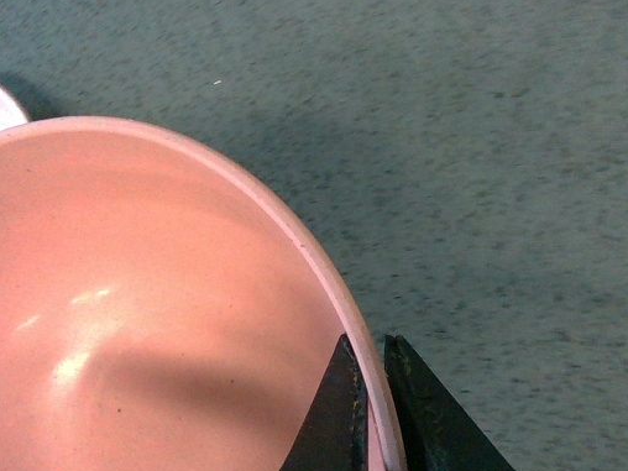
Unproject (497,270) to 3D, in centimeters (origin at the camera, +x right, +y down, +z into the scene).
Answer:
(7.7, 1.5, 20.5)

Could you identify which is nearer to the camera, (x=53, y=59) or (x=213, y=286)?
(x=213, y=286)

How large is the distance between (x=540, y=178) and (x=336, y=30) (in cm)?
13.1

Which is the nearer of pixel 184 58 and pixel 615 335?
pixel 615 335

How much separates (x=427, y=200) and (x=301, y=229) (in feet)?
0.495

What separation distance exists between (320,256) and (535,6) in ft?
0.754

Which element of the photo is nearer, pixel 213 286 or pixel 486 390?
pixel 213 286

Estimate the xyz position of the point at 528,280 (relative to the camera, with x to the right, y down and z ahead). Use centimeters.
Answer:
(8.8, 1.8, 20.2)

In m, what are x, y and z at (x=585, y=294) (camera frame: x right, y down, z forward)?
(0.109, 0.024, 0.196)

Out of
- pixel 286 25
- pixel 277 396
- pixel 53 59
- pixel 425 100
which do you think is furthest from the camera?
pixel 53 59

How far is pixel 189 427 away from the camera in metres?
0.130

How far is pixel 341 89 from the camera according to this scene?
250mm

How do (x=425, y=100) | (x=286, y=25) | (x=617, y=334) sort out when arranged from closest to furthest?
1. (x=617, y=334)
2. (x=425, y=100)
3. (x=286, y=25)

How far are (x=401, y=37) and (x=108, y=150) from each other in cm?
19.7

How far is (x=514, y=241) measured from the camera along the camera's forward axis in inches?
8.19

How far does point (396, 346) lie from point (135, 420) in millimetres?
82

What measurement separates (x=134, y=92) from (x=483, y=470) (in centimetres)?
26.8

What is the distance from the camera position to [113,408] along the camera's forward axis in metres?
0.135

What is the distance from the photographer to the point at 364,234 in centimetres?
22.2

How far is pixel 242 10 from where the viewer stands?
0.280 metres

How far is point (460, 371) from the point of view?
0.195 meters

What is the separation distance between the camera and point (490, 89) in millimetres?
234

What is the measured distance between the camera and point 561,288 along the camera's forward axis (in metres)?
0.198
